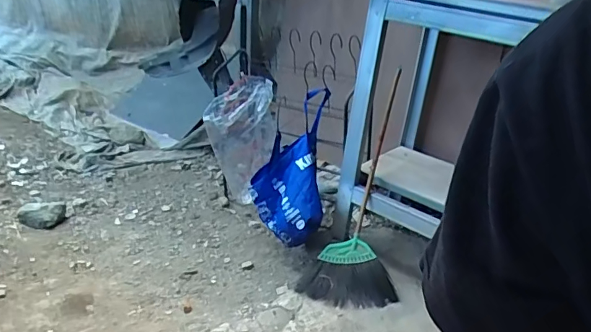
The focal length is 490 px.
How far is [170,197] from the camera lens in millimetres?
2494

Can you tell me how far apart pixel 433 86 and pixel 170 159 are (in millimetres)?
1537

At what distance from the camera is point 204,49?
2.46m

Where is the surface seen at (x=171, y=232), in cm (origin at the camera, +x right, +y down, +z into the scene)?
(-57.0, 30.7, 225.4)

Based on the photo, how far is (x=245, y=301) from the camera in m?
1.87

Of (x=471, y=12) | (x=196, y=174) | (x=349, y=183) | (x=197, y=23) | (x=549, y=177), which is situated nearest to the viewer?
(x=549, y=177)

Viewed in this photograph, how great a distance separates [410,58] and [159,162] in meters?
1.55

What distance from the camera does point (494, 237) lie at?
0.27 metres

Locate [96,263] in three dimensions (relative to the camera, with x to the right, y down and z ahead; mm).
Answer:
(-831, 409, 2046)

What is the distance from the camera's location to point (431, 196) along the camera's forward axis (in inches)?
81.63

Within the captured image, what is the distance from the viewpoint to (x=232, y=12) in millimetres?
2313

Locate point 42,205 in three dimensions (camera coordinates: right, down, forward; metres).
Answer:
(-1.209, 0.191, 2.335)

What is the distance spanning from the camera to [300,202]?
1942mm

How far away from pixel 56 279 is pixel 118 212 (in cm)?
49.7

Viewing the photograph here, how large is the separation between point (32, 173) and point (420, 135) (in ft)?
6.65

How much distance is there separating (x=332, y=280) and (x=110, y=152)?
5.285 ft

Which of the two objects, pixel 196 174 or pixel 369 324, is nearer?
pixel 369 324

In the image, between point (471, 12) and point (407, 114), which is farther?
point (407, 114)

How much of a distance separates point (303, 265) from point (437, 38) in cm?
105.7

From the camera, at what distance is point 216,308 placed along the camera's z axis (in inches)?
72.58

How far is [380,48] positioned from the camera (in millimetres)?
1687

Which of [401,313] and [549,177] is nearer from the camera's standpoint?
[549,177]

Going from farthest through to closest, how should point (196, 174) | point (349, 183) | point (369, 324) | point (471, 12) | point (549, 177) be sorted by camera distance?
1. point (196, 174)
2. point (349, 183)
3. point (369, 324)
4. point (471, 12)
5. point (549, 177)
